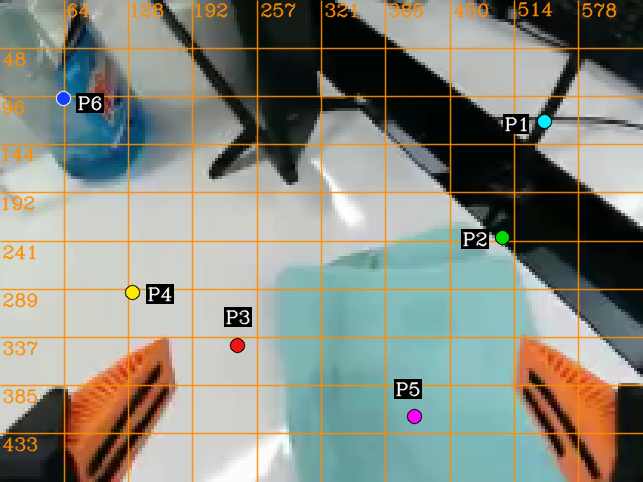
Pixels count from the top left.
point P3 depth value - 31 cm.
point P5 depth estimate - 26 cm.
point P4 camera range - 34 cm.
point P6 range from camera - 34 cm.
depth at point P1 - 34 cm.
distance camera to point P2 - 35 cm.
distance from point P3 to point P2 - 22 cm.
